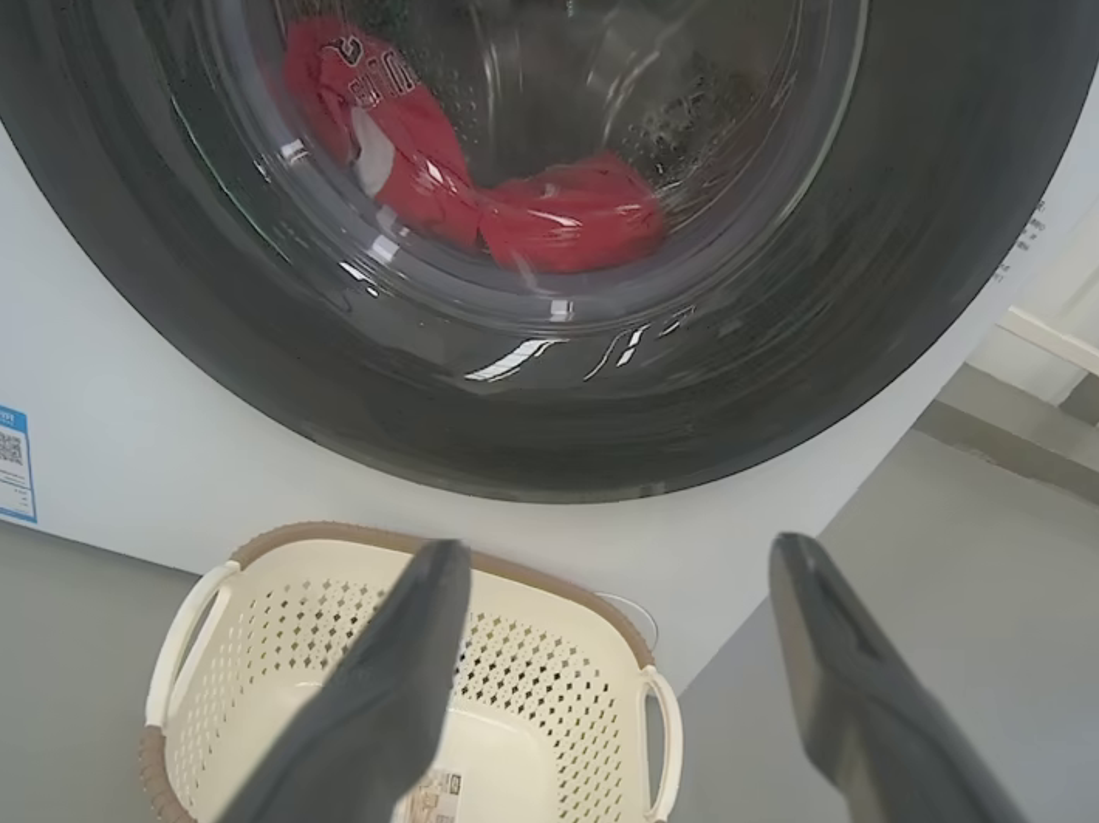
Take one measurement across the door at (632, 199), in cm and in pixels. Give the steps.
True span ≈ 44.5 cm
Edges: (45, 199), (1040, 199)
Span in the image = 1040 − 45 = 995 px
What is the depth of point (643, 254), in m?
0.45
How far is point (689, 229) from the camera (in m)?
0.43
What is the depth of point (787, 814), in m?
0.63
